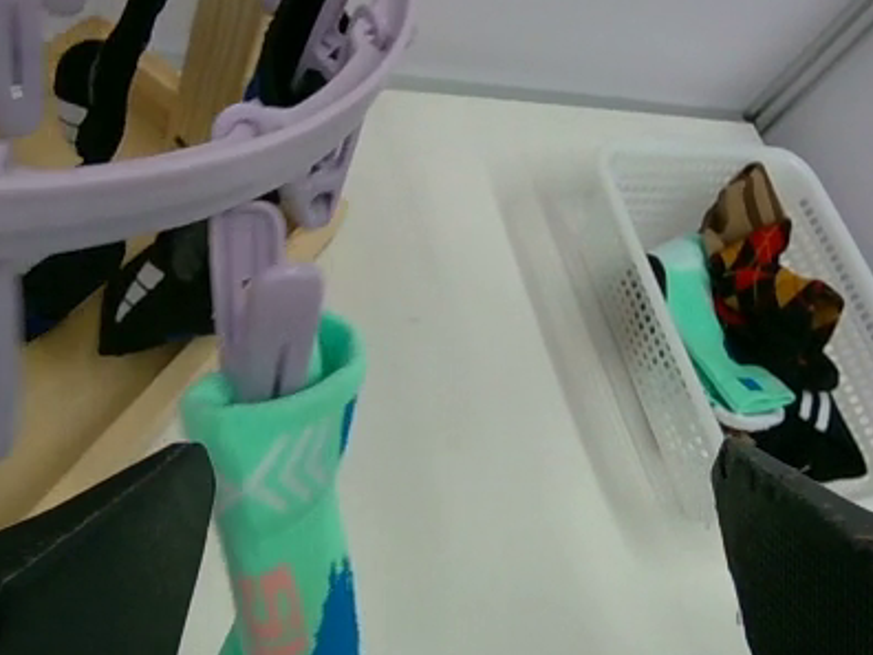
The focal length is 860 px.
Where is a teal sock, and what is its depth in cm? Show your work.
Pixel: (741, 389)
Edges: (662, 248), (763, 413)
Span in the image = sqrt((763 - 662)**2 + (413 - 248)**2) = 193 px
Physical span ~ 16.6 cm
Distance = focal length * physical span / span in the image = 860 * 16.6 / 193 = 74.0 cm
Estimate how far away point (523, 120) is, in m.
0.855
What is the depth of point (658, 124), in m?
0.957
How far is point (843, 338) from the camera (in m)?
0.792
